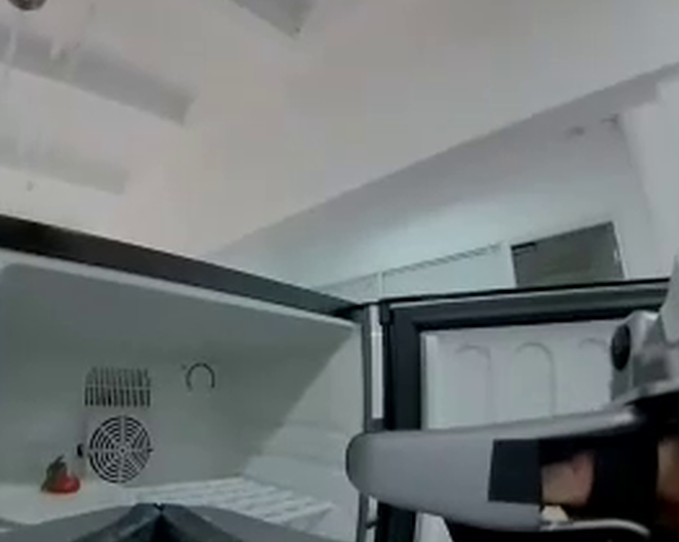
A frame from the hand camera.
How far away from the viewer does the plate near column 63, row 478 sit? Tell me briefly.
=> 0.27 metres from the camera.
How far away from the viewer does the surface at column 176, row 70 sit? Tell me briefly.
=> 2.99 metres from the camera.
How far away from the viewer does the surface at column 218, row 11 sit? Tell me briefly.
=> 2.53 metres from the camera.
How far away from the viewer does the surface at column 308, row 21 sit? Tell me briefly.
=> 2.79 metres from the camera.
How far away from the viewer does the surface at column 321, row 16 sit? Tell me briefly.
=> 2.73 metres from the camera.
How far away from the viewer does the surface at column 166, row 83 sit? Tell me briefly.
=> 3.08 metres from the camera.
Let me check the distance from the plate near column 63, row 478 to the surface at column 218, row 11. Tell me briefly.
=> Straight line: 3.11 metres.
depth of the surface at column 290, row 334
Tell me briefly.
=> Depth: 0.41 metres.
